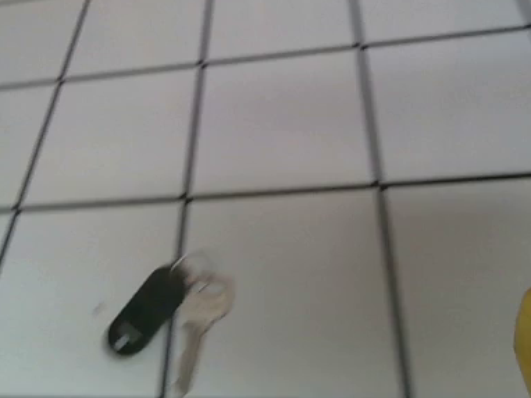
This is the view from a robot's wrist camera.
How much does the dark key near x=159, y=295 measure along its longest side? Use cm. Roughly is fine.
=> 5 centimeters.
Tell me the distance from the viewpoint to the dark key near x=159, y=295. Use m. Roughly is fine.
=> 0.26 meters.
